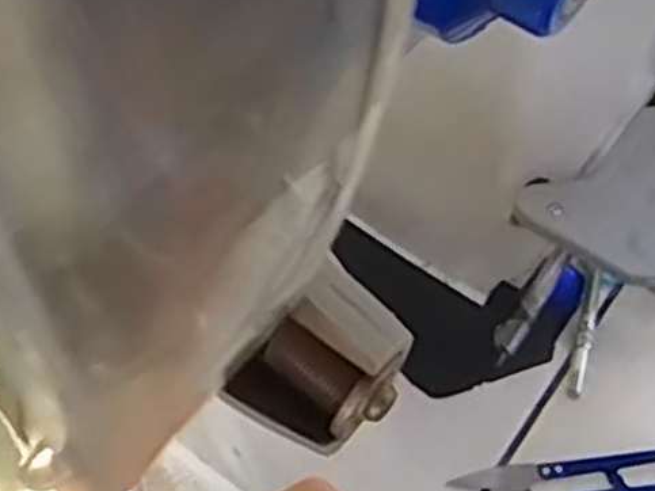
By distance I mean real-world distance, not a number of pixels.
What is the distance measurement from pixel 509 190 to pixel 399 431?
0.405 ft

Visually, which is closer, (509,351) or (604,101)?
(509,351)

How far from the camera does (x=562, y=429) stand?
45.3 cm

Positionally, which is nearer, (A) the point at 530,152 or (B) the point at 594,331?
(A) the point at 530,152

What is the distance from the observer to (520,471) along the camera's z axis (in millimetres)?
439

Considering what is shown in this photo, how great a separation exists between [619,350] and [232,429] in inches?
7.74

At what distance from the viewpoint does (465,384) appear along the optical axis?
0.46m

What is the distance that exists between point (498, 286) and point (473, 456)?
0.322 feet

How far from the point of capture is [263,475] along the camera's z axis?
42.8 cm

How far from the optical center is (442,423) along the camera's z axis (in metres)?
0.45

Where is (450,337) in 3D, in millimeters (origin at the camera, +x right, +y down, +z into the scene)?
(62, 46, 475)

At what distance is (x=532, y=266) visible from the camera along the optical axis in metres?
0.50

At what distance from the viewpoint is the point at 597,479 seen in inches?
17.08

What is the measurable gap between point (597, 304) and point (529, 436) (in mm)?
84

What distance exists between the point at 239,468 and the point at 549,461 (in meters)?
0.14

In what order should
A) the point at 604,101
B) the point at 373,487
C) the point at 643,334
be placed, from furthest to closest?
the point at 604,101 > the point at 643,334 > the point at 373,487

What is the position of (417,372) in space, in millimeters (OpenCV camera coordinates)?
(44, 62, 463)

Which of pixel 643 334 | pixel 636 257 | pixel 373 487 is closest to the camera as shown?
pixel 636 257

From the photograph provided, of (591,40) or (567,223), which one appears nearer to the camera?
(567,223)

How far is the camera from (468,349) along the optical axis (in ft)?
1.54

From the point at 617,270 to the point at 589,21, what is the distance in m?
0.17

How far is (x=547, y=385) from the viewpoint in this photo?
0.47m

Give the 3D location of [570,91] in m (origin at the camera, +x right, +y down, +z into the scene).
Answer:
(0.140, -0.089, 0.545)
